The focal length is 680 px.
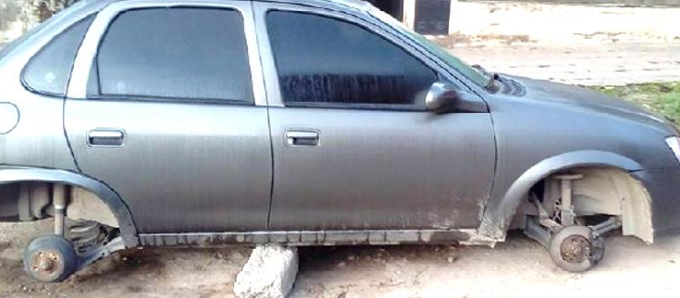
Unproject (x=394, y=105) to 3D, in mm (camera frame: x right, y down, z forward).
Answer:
(274, -216, 3421)

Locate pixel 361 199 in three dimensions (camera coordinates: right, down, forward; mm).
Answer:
(107, 253, 3438)

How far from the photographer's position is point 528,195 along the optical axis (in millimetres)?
3758

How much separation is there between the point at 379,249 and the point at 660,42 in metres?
8.46

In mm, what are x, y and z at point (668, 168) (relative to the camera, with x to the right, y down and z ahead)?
(1710, 103, 3549)

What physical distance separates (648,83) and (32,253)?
23.0 feet

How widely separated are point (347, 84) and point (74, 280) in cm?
180

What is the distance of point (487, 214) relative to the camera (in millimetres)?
3540

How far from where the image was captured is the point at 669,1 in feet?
34.9

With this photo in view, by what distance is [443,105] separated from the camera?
335cm

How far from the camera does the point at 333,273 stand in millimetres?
3782

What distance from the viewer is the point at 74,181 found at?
128 inches

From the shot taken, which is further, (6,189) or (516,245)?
(516,245)

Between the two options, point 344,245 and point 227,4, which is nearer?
point 227,4

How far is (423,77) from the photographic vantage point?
3465mm

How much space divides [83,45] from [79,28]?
0.10 metres

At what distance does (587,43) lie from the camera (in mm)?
10398

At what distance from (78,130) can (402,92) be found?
1.58 m

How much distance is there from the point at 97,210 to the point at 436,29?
24.1 ft

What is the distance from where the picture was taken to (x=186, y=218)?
3.41 meters

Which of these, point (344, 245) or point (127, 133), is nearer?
point (127, 133)
